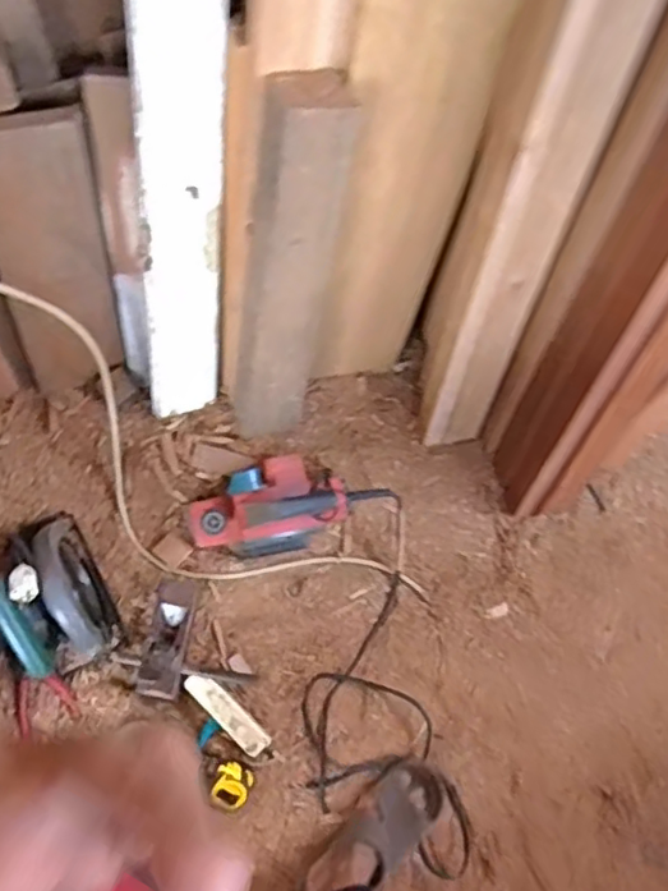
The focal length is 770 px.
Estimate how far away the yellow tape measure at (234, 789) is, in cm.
120.9
